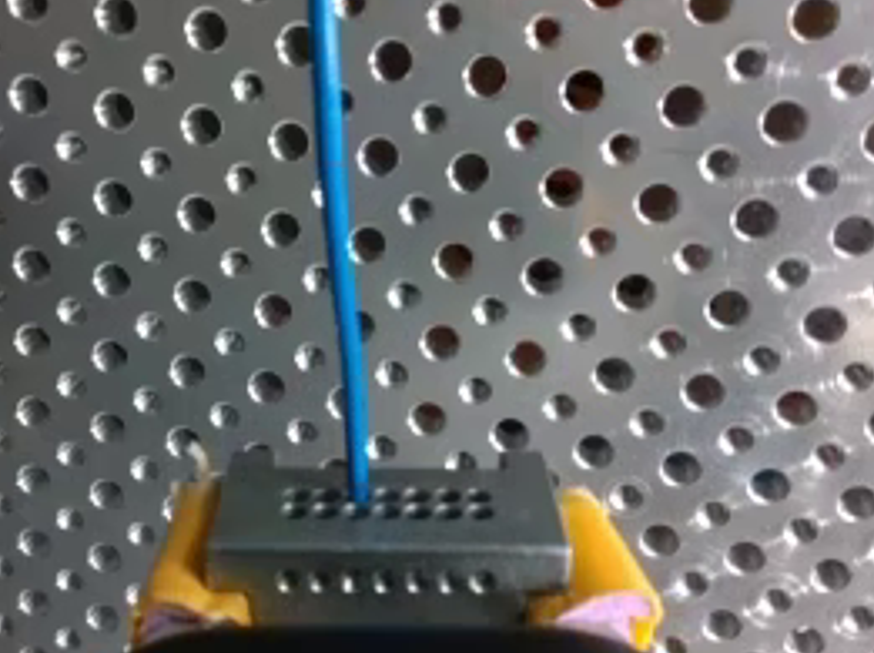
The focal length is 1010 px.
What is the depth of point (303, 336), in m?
0.24
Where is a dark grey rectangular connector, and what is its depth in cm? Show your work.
Location: (433, 557)
Edges: (212, 539), (564, 539)
Size in the image = 564 − 212 = 352 px
Actual size ≈ 4.1 cm
Distance from the camera = focal length × actual size / size in the image = 1010 × 4.1 / 352 = 11.8 cm
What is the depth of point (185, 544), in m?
0.12
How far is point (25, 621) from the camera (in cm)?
28.8
